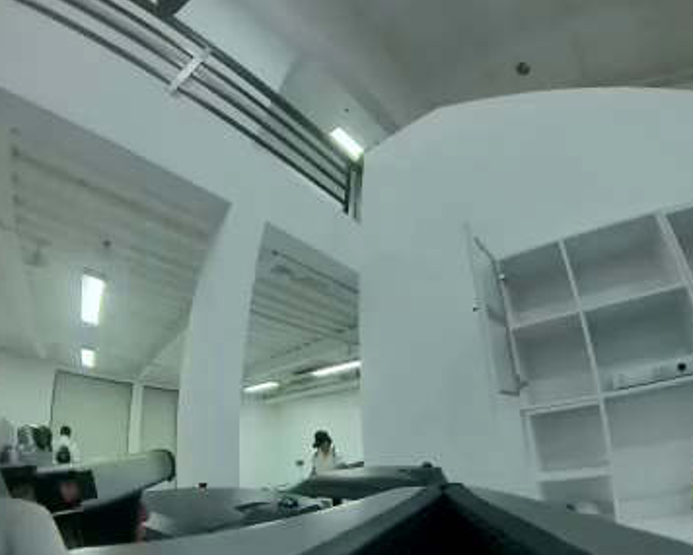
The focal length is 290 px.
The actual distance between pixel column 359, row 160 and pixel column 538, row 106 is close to 5.6 feet.
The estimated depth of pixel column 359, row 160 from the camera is 9.7 feet.
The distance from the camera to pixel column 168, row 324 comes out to 11.3 feet.
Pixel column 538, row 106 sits 5.4 feet from the camera.
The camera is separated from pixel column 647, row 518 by 1.5 feet.
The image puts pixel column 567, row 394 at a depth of 2.9 feet.
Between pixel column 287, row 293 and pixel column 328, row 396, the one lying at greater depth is pixel column 328, row 396.
